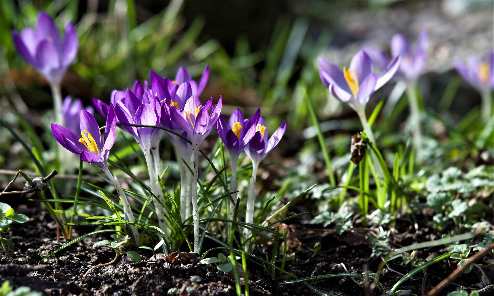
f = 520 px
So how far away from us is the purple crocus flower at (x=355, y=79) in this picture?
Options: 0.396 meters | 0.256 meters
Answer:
0.396 meters
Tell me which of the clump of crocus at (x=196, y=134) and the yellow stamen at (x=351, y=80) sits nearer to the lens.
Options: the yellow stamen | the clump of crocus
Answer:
the clump of crocus
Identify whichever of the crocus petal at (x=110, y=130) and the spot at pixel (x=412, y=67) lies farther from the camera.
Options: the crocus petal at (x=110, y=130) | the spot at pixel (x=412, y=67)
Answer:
the spot at pixel (x=412, y=67)
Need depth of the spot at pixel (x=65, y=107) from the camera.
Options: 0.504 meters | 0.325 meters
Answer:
0.504 meters
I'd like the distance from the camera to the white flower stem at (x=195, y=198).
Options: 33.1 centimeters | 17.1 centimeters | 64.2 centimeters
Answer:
33.1 centimeters
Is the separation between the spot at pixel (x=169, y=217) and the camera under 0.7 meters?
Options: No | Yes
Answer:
Yes
